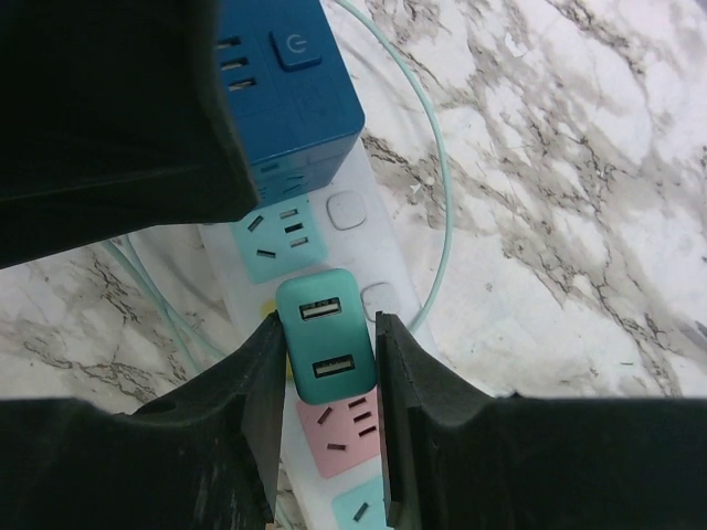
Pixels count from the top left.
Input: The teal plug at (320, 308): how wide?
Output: 2.4 centimeters
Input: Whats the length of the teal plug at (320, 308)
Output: 3.8 centimeters
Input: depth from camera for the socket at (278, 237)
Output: 18.0 centimeters
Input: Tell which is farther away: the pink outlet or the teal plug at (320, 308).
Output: the pink outlet
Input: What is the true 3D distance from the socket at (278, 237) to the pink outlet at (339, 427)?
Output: 8.4 centimeters
